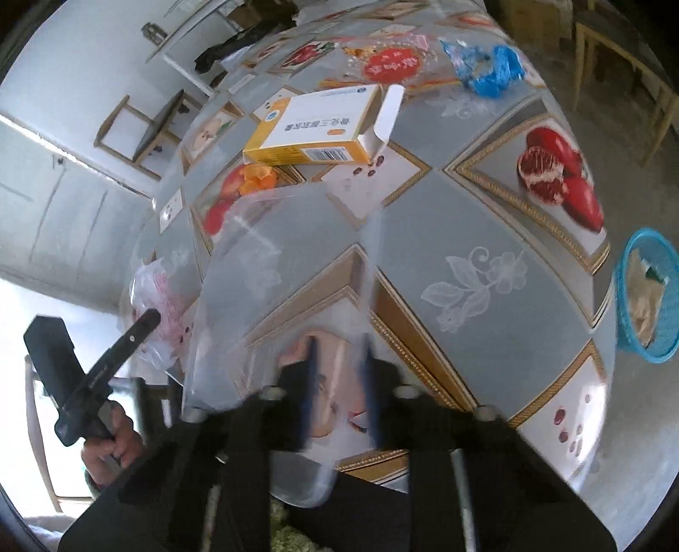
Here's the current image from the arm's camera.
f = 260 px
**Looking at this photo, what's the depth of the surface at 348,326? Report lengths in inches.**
5.7 in

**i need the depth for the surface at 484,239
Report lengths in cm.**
12.1 cm

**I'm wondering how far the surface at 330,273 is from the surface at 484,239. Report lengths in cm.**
9.2 cm

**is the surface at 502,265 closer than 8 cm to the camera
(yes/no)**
no

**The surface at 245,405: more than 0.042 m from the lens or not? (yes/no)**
yes

